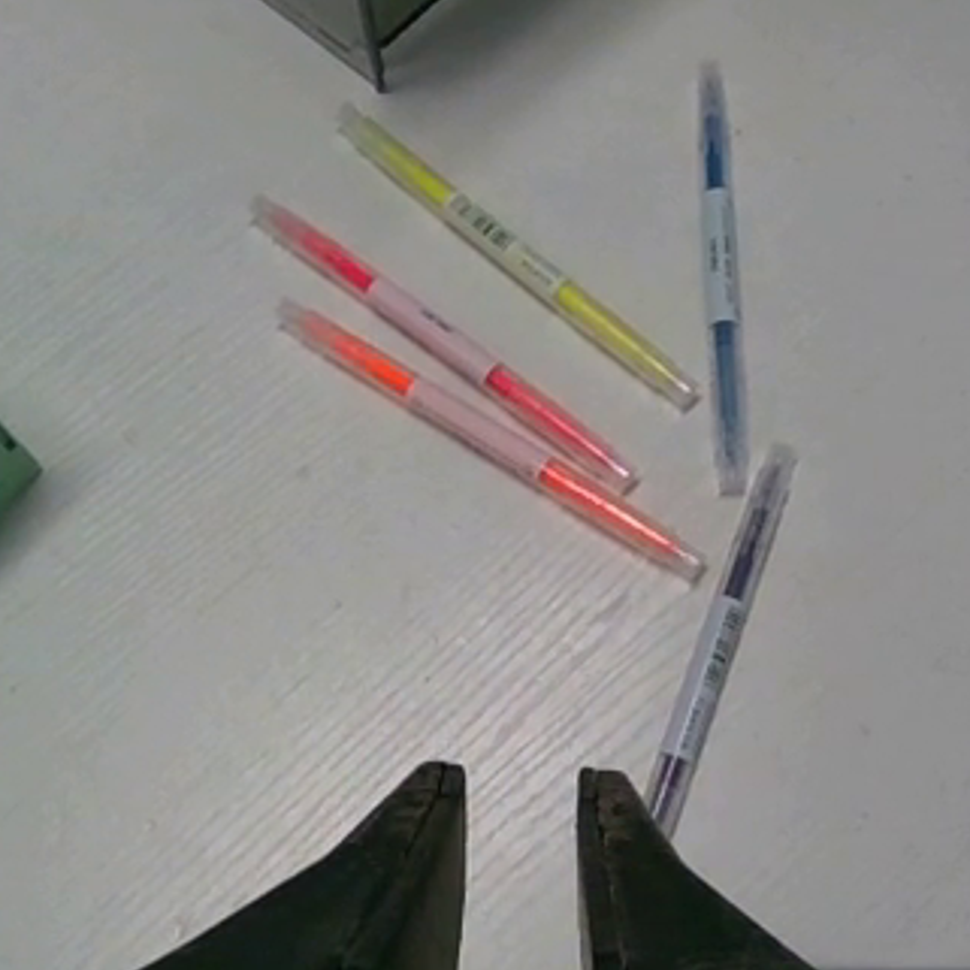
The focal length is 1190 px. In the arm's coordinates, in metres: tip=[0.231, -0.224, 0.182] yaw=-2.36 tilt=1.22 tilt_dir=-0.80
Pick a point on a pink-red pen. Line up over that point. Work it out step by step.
Pink-red pen: pixel (318, 249)
Going straight down, the gripper lands at: (535, 938)
Offset right in the image ≈ -0.071 m
Offset up in the image ≈ 0.211 m
Image right, in the arm's axes = (cos(yaw), sin(yaw)) = (cos(-2.36), sin(-2.36)) = (-0.710, -0.704)
Image up, in the arm's axes = (-sin(yaw), cos(yaw)) = (0.704, -0.710)
Move = offset right · image right + offset up · image up = -0.071 · (-0.710, -0.704) + 0.211 · (0.704, -0.710) = (0.199, -0.100) m
Target = tip + move = (0.231, -0.224) + (0.199, -0.100) = (0.430, -0.324) m
Length of the move = √(0.199² + (-0.100)²) = 0.223 m
Lined up before the move (within 0.02 m)? 0.223 ≥ 0.02, so no
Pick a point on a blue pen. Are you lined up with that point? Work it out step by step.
Blue pen: pixel (714, 134)
Going straight down, the gripper lands at: (535, 938)
Offset right in the image ≈ 0.056 m
Offset up in the image ≈ 0.257 m
Image right, in the arm's axes = (cos(yaw), sin(yaw)) = (cos(-2.36), sin(-2.36)) = (-0.710, -0.704)
Image up, in the arm's axes = (-sin(yaw), cos(yaw)) = (0.704, -0.710)
Move = offset right · image right + offset up · image up = 0.056 · (-0.710, -0.704) + 0.257 · (0.704, -0.710) = (0.141, -0.222) m
Target = tip + move = (0.231, -0.224) + (0.141, -0.222) = (0.372, -0.446) m
Length of the move = √(0.141² + (-0.222)²) = 0.263 m
Lined up (within 0.02 m)? 0.263 ≥ 0.02, so no
